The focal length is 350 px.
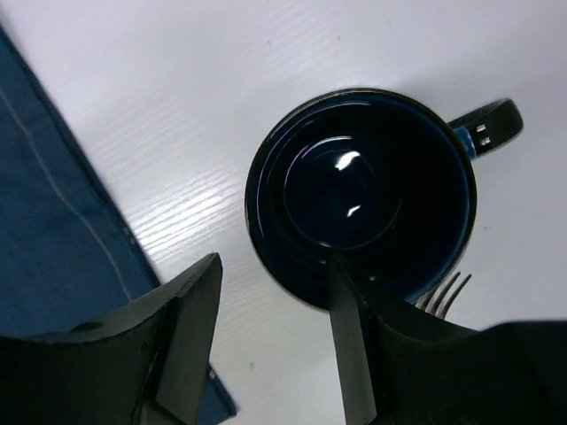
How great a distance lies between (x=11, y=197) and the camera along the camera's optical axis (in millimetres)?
240

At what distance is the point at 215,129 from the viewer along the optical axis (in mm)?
227

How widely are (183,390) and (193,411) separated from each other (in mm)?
16

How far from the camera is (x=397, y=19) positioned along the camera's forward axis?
212 mm

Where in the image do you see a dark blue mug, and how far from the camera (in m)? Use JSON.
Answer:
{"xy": [359, 190], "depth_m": 0.202}

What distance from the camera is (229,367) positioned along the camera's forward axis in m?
0.25

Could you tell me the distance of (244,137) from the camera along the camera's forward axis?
0.743 feet

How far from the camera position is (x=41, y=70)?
0.23 metres

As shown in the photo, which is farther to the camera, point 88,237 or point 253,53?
point 88,237

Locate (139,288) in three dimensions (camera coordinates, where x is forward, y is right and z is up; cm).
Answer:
(24.2, -10.1, -5.1)

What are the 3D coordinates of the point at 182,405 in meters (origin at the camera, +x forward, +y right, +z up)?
(0.092, -0.027, -0.050)

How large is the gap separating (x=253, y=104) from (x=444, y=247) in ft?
0.47

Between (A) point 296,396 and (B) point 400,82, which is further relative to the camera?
(A) point 296,396

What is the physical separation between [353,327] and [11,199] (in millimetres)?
260

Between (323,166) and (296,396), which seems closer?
(323,166)

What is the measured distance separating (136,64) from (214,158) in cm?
7.9

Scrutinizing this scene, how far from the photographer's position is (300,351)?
0.24 metres

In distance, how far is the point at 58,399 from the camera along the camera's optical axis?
0.05m
